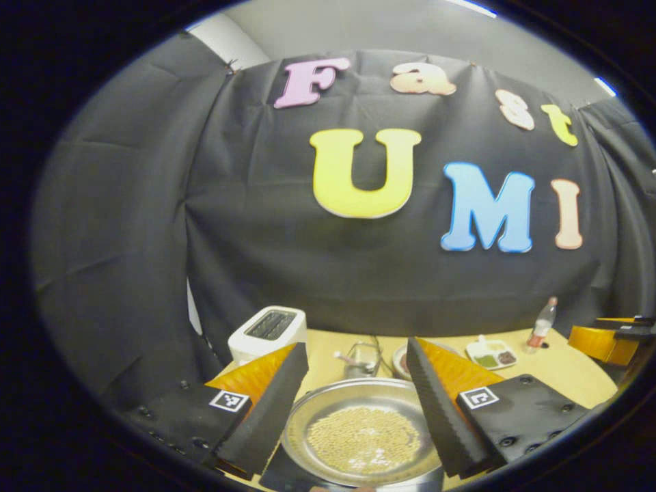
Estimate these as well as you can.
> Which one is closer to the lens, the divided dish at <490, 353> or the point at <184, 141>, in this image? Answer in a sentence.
In the depth comparison of the divided dish at <490, 353> and the point at <184, 141>, the closer one is the divided dish at <490, 353>.
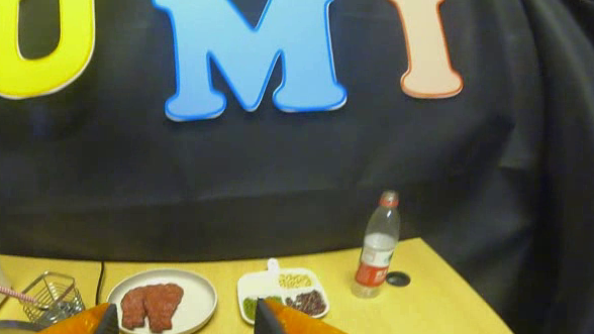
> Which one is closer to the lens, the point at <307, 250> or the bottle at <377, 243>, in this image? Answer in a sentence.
In the depth comparison of the point at <307, 250> and the bottle at <377, 243>, the closer one is the bottle at <377, 243>.
